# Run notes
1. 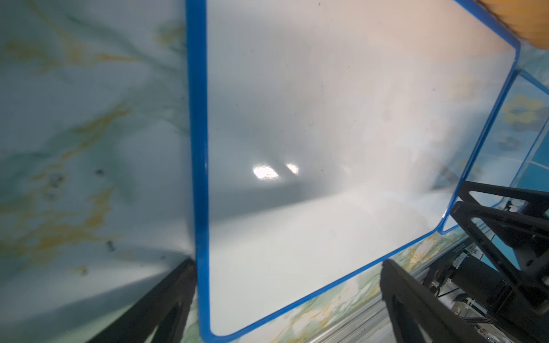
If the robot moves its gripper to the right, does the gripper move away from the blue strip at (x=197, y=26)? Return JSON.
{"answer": true}
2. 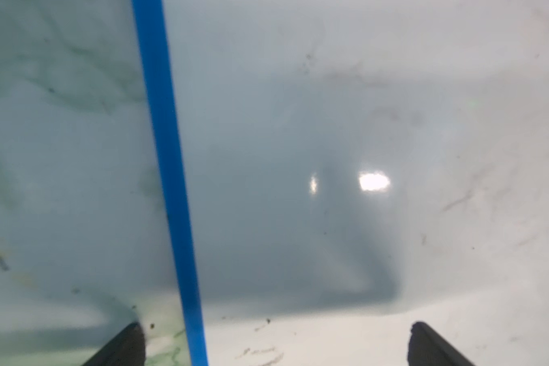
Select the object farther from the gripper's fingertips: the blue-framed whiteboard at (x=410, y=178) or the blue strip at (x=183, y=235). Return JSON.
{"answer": "blue-framed whiteboard"}
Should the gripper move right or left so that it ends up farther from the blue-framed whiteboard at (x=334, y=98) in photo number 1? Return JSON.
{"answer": "left"}
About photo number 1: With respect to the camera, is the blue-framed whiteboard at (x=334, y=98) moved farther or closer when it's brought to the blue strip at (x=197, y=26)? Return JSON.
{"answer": "closer"}
